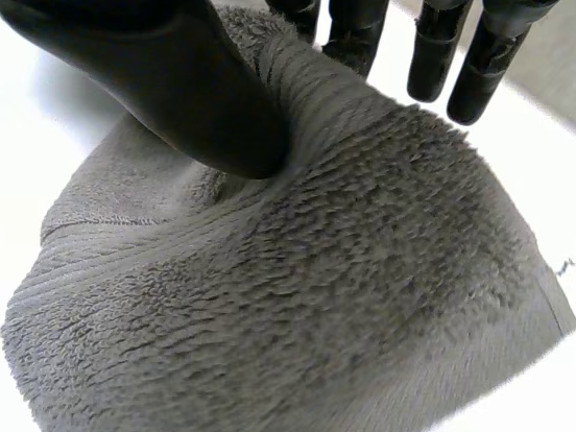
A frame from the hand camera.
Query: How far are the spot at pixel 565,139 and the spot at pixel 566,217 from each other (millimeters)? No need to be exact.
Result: about 205mm
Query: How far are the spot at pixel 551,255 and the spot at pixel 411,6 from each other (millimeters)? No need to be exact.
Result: about 560mm
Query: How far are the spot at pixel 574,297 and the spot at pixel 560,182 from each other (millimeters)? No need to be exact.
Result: about 181mm
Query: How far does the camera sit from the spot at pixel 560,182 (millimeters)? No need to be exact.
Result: about 470mm
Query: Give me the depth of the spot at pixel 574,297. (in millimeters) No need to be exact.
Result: about 347mm
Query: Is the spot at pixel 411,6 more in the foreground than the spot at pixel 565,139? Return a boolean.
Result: false
